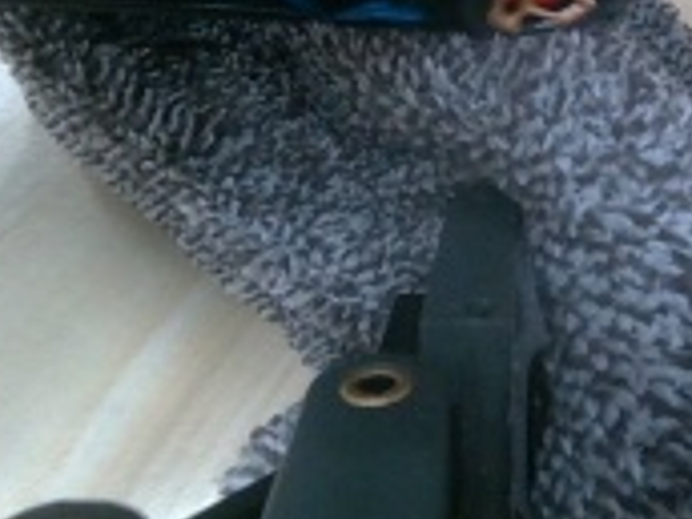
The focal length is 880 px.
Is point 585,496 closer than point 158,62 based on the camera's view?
Yes

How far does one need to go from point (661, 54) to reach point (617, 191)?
0.076 feet

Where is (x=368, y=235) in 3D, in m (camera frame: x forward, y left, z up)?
(0.097, -0.003, 0.003)

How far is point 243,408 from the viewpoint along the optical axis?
127 mm

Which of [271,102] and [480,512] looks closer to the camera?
[480,512]

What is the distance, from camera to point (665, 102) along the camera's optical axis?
0.09 meters

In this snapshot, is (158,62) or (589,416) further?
(158,62)

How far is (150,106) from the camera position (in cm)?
10.5

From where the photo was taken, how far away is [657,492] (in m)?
0.08

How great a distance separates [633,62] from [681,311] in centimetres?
2.9

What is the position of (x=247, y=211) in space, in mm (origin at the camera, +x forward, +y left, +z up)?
(100, 10, 5)

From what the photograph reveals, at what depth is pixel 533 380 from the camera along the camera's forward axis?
0.08 metres

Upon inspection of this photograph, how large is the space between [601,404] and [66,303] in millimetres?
84

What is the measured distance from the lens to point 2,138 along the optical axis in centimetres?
15.0

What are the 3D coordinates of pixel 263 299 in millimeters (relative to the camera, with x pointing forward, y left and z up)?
(102, 9, -4)

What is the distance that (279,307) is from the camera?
10.0cm

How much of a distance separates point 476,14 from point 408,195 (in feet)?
0.07

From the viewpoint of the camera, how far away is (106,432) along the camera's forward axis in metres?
0.13

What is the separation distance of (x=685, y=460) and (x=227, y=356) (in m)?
0.07

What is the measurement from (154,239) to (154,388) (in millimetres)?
24

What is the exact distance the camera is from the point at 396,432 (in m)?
0.07
